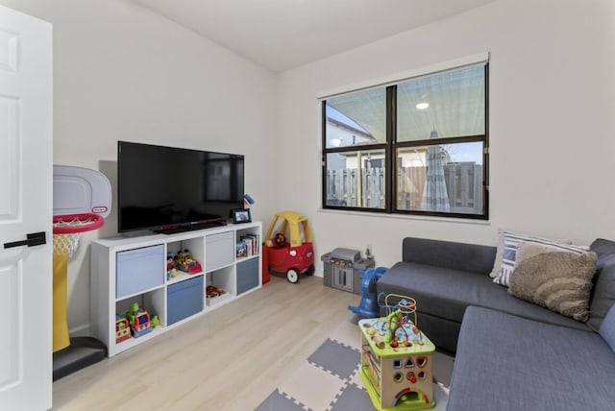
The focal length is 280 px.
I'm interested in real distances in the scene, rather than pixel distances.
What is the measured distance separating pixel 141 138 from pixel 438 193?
284 centimetres

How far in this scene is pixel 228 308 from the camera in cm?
262

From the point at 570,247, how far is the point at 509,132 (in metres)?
1.05

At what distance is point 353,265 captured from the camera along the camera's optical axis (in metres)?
2.98

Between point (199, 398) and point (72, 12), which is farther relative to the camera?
point (72, 12)

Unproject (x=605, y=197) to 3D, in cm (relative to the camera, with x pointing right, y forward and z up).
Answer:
(215, 199, 6)

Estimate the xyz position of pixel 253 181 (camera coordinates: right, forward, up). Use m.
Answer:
(-0.69, 3.52, 0.30)

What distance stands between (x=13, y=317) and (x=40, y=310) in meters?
0.09

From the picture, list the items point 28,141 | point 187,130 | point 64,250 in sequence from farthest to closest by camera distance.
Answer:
point 187,130, point 64,250, point 28,141

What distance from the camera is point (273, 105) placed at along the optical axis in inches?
150

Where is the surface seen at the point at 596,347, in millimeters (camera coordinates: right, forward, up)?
(1330, 1268, -653)

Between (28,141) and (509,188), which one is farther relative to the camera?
(509,188)

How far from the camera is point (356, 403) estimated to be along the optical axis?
1.46 metres

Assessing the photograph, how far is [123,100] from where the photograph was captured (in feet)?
7.50

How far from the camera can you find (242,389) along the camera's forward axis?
1.58 metres

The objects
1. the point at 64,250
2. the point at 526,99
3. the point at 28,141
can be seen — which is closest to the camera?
the point at 28,141

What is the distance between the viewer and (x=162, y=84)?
2.54m

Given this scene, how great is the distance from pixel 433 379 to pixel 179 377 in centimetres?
154

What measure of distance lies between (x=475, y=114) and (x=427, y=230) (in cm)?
118

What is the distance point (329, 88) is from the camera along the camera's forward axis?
131 inches

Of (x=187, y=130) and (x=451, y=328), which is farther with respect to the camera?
(x=187, y=130)

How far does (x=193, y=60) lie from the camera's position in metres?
2.79

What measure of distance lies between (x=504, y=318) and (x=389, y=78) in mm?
2388
